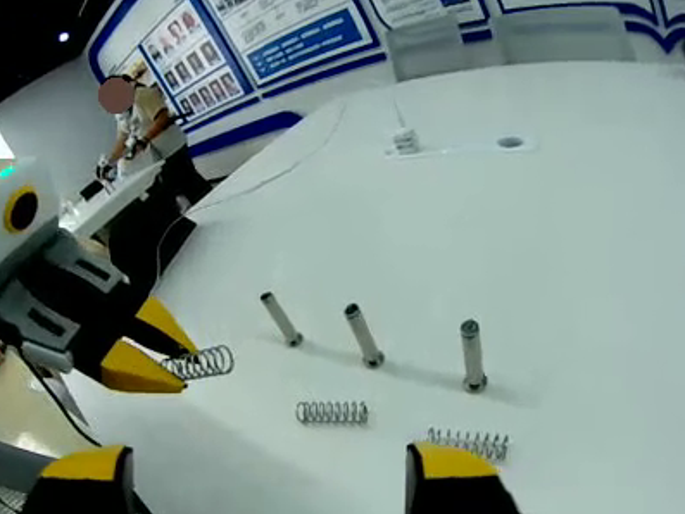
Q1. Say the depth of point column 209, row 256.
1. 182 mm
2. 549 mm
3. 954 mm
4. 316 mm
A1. 2. 549 mm

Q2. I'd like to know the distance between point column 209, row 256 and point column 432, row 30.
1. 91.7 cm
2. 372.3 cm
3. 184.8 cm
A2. 3. 184.8 cm

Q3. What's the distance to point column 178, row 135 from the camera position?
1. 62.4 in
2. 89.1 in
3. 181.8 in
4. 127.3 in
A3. 2. 89.1 in

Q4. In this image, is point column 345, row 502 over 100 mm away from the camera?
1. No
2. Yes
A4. 2. Yes

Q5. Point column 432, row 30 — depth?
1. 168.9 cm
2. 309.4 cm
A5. 1. 168.9 cm

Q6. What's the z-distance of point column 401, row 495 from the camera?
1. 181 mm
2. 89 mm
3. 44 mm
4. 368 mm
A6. 1. 181 mm

